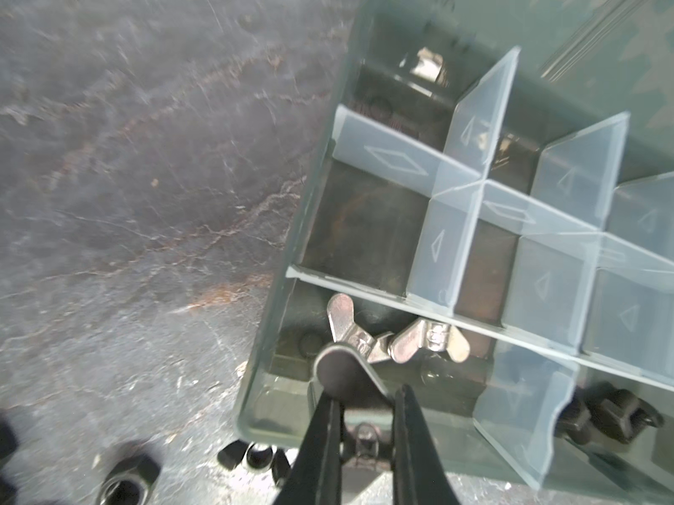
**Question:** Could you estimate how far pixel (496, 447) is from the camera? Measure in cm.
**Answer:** Around 17 centimeters.

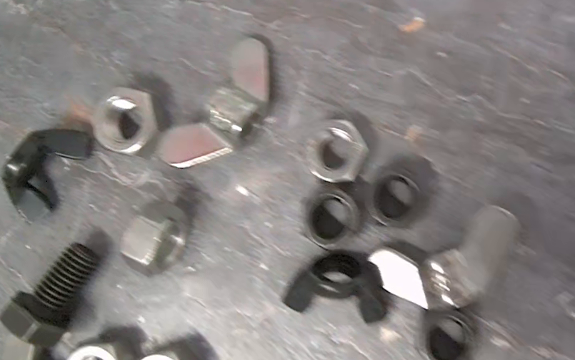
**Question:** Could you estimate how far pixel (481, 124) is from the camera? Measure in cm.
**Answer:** Around 17 centimeters.

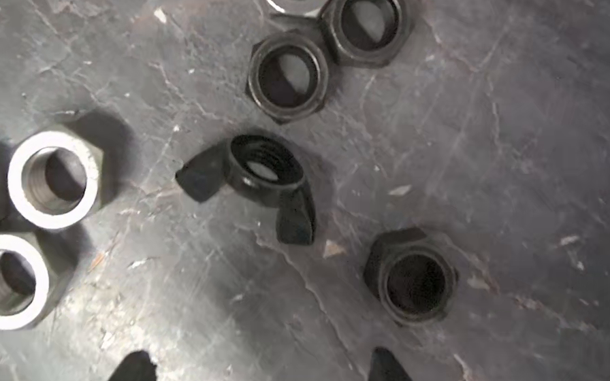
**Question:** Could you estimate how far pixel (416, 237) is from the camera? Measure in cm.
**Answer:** Around 12 centimeters.

